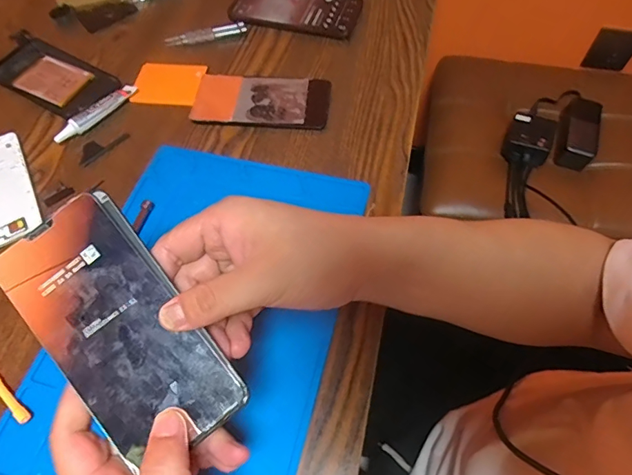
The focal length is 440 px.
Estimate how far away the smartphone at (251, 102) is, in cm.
49.5
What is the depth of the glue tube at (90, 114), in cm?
49.1
